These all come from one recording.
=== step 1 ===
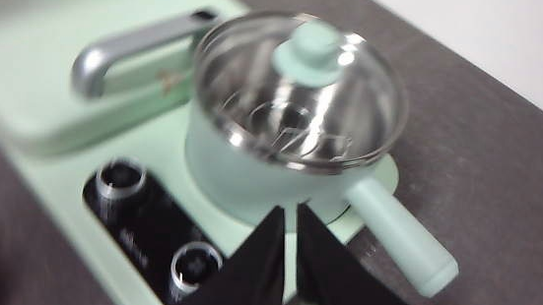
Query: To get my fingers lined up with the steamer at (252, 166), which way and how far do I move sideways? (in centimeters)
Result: left: 2.4 centimeters
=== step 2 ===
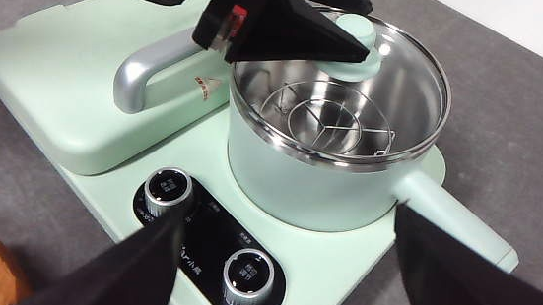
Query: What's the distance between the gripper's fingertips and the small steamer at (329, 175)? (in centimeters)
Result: roughly 16.1 centimeters
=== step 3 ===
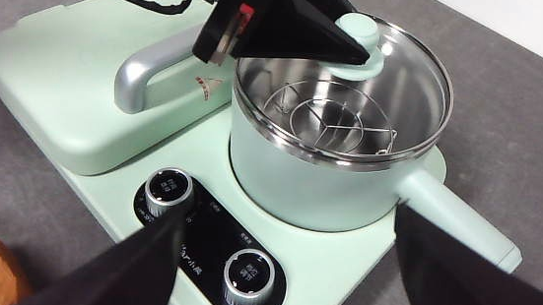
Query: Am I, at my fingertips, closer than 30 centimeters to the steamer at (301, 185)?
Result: yes
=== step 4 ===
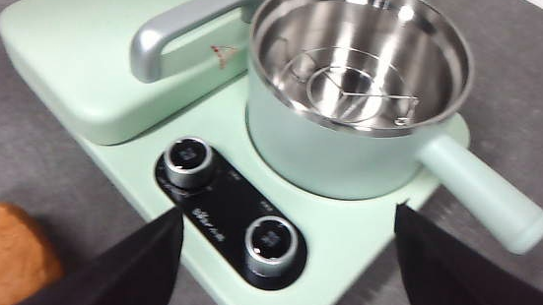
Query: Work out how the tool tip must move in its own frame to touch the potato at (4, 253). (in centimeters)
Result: left: 18.5 centimeters; down: 11.7 centimeters; forward: 13.3 centimeters
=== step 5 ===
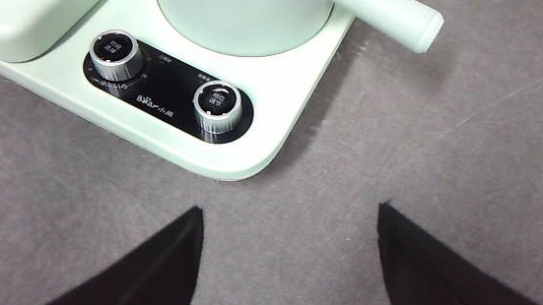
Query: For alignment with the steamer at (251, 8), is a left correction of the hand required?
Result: yes
